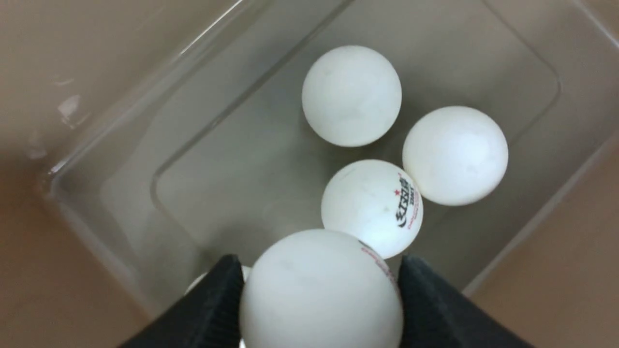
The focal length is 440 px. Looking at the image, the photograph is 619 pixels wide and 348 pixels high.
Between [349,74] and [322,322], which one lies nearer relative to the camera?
[322,322]

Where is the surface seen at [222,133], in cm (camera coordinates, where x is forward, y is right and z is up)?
(18.6, -3.8, 2.0)

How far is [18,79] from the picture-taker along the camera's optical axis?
0.462 feet

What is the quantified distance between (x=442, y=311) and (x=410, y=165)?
0.289ft

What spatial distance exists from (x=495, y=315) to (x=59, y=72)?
0.182 metres

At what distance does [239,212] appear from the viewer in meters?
0.182

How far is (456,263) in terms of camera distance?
18.6 centimetres

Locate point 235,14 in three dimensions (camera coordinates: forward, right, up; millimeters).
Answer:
(192, -33, 73)

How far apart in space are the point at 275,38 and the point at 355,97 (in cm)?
6.2

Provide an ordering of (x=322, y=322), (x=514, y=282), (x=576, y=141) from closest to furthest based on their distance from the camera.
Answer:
(x=322, y=322) → (x=514, y=282) → (x=576, y=141)

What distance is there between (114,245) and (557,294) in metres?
0.170

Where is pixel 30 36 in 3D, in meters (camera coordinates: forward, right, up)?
(0.132, -0.085, 0.043)

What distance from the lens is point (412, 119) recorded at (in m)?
0.192

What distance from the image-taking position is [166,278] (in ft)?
0.583

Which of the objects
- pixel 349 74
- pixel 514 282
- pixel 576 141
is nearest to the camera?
pixel 349 74

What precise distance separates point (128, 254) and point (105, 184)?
30mm

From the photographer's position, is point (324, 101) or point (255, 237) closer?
point (324, 101)

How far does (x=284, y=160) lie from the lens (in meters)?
0.186

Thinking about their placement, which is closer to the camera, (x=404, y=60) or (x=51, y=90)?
(x=51, y=90)

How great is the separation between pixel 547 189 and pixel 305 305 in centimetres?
15.2

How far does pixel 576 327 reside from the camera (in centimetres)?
14.0

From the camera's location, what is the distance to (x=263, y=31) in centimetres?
19.2

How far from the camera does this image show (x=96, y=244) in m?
0.175
